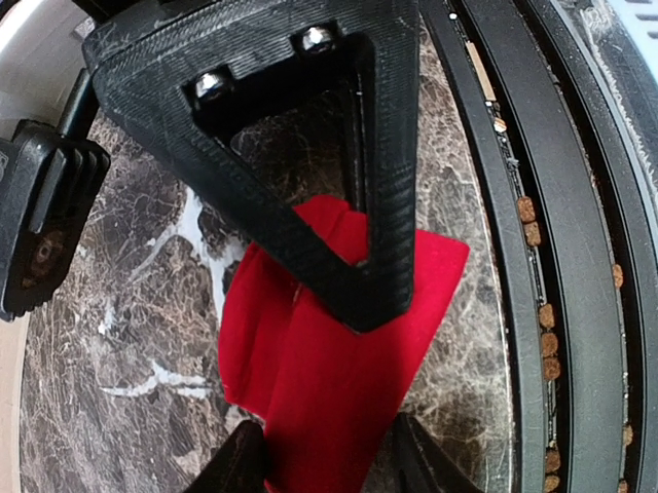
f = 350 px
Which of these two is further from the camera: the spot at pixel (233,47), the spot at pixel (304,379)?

spot at pixel (304,379)

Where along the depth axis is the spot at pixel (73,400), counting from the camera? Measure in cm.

15.4

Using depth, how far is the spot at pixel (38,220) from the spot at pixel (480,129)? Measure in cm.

13.3

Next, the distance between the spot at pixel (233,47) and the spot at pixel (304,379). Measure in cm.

7.7

